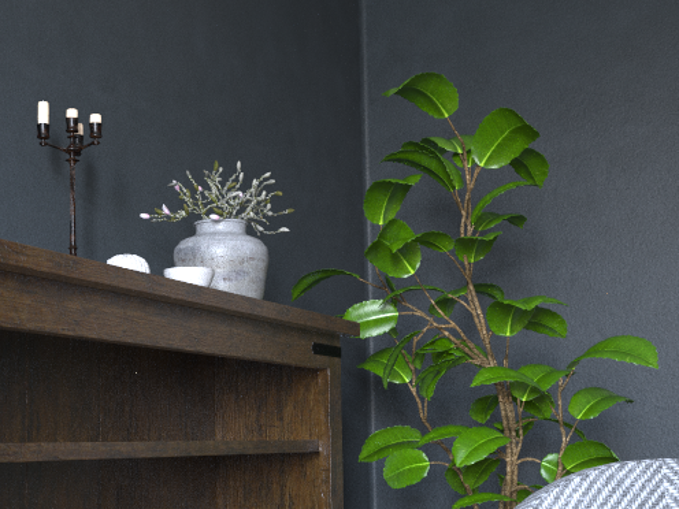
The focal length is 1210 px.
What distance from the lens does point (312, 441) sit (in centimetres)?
322

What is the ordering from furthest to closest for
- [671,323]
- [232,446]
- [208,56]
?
[671,323] → [208,56] → [232,446]

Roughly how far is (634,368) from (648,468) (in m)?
3.13

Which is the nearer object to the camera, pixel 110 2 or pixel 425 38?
pixel 110 2

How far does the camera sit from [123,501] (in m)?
2.96

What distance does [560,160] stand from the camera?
4610 millimetres

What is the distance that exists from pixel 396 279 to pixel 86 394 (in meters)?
2.11

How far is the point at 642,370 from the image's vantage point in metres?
4.39

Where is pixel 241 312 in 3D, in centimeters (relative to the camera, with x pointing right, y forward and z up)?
(-22, 272, -13)

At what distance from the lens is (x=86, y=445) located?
2228mm

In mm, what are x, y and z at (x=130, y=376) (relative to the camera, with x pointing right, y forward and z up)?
(-529, 3044, -310)

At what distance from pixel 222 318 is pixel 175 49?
43.2 inches

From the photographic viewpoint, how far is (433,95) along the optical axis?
3.64m

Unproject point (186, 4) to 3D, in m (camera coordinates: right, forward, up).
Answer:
(-0.45, 3.60, 0.72)

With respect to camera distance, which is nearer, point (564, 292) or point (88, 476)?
point (88, 476)

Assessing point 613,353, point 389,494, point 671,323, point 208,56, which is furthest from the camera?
point 389,494

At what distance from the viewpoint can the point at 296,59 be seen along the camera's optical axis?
434 centimetres

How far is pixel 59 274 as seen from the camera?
206 cm

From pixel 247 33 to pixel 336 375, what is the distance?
126cm

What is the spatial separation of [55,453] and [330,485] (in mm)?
1225

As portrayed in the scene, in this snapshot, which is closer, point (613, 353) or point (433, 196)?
point (613, 353)

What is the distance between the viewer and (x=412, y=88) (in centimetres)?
362

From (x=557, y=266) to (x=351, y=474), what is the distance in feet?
3.58
